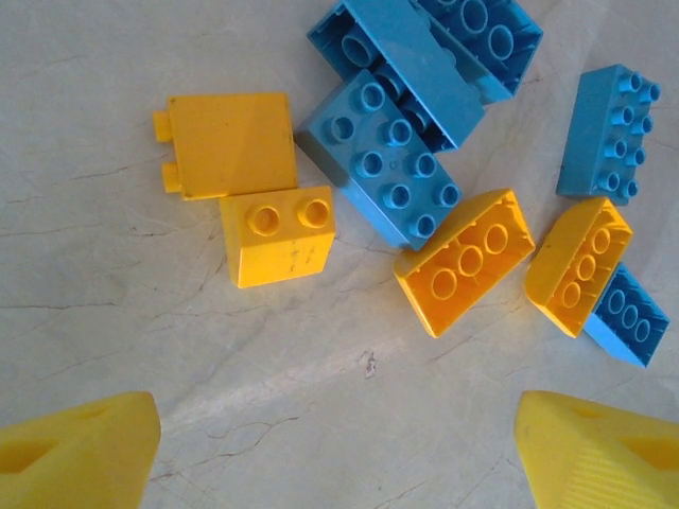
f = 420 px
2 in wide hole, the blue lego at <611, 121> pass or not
Yes

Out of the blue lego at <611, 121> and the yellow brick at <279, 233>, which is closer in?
The yellow brick

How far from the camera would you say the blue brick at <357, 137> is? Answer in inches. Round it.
6 in

